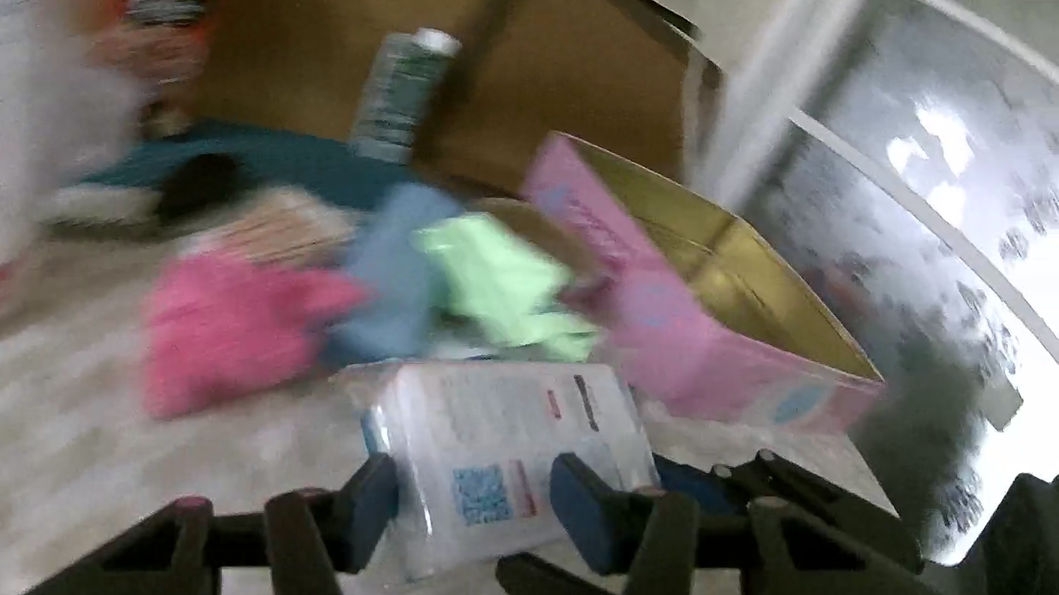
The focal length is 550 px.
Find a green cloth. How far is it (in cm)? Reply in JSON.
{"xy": [507, 290], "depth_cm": 27.6}
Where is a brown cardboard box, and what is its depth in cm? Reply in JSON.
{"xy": [581, 76], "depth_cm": 52.6}
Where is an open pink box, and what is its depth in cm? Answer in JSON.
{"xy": [713, 349], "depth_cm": 28.9}
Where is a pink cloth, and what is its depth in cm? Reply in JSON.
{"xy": [227, 327], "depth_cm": 17.6}
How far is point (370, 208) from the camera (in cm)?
39.1
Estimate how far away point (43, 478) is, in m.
0.14
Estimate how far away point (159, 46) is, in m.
0.28
